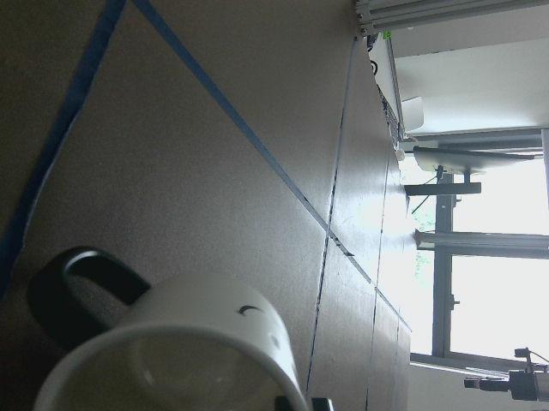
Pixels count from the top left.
Can you tell if the point at 358,31 is closer to the camera than the point at 29,182? -> No
Does the gap between the lens and the point at 177,132 exceed 13 inches? -> No
Please tell me the depth of the point at 317,235 as seen from the camera. (in inches) Leave out the unit. -> 20.0
Looking at this photo, what's the depth of the point at 164,205, in inches? Leave out the unit. -> 9.7
Which of these two is further from the camera: the point at 46,202, the point at 289,52? -> point at 289,52
